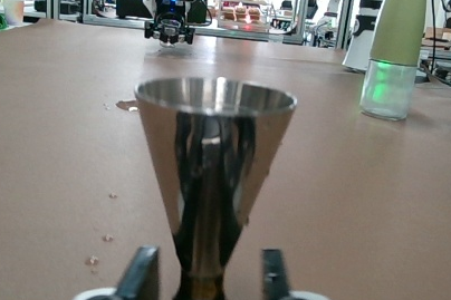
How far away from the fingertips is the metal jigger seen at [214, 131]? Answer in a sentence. From the fingertips, the distance to the metal jigger seen at [214, 131] comes to 8.1 cm.
